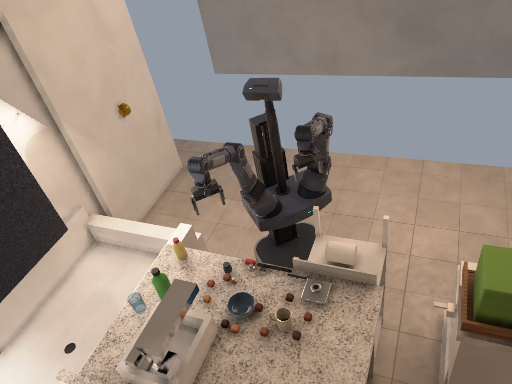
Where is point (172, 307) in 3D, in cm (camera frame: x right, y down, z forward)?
(-30.8, 42.5, 153.4)

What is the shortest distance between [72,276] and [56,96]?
1253mm

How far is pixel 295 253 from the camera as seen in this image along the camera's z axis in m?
2.726

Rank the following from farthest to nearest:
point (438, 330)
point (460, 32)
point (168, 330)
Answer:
point (460, 32) → point (438, 330) → point (168, 330)

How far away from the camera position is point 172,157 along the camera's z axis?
12.950 ft

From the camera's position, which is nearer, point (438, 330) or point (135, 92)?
point (438, 330)

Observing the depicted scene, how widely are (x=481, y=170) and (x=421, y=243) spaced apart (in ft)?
3.202

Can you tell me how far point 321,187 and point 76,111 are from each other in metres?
1.744

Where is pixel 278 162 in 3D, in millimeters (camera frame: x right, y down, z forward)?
(123, -161, 2267)

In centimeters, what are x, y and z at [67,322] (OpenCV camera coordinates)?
(-120.9, 83.7, 267.1)

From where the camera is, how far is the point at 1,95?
2.411 m

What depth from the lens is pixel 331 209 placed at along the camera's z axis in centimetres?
333.8

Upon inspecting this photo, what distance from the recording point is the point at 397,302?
2616 mm

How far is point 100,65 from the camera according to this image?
2977 millimetres

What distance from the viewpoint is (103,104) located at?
3.049 meters

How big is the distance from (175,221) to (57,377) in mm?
2025

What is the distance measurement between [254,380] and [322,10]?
417.5 centimetres

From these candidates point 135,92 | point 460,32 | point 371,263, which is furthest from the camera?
point 460,32

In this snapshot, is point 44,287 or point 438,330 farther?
point 44,287

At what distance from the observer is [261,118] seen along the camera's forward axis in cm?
225.5

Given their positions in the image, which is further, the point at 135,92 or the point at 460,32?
the point at 460,32

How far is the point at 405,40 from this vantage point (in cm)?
451.2

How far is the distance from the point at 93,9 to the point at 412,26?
10.510ft
